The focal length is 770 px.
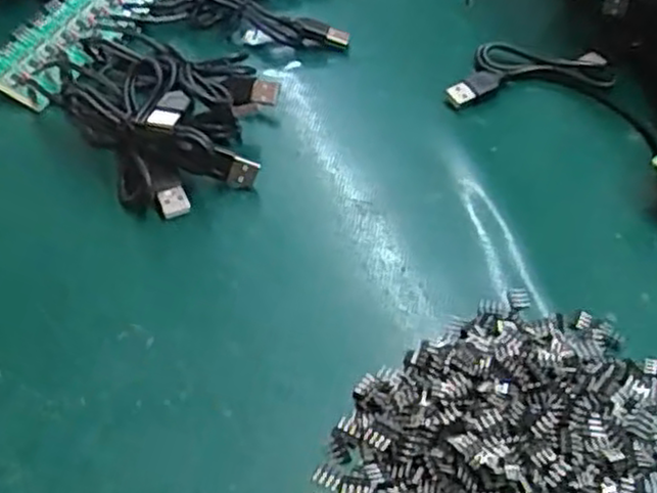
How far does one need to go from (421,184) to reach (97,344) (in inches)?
6.44

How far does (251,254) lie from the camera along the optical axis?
1.113 feet

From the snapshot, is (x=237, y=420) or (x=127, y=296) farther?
(x=127, y=296)

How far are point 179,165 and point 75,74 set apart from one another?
0.092 meters

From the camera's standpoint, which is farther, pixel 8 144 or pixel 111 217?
pixel 8 144

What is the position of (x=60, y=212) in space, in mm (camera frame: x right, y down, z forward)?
(-125, -16, 363)

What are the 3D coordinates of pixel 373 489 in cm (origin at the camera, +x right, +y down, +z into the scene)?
(1.5, 8.3, 26.2)

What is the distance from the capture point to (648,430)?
0.270 m

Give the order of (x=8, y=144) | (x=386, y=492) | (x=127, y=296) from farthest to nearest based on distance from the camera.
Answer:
(x=8, y=144) > (x=127, y=296) > (x=386, y=492)

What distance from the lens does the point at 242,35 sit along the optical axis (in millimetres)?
453

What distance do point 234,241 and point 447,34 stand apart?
0.197m

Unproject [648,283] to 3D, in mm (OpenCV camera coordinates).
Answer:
(136, 16, 322)

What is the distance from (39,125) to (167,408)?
0.189 meters

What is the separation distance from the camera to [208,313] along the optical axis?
0.315m

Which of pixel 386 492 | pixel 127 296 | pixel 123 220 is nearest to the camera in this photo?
pixel 386 492

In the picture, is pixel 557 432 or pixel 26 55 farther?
pixel 26 55

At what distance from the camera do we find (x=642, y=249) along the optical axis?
33.6 cm

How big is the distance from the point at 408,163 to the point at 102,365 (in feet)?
0.567

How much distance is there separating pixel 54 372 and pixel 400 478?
13.6cm

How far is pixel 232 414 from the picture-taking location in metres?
0.285

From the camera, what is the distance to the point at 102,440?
277 mm

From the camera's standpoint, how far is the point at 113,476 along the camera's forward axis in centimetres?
26.7

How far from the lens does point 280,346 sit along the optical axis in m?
0.307
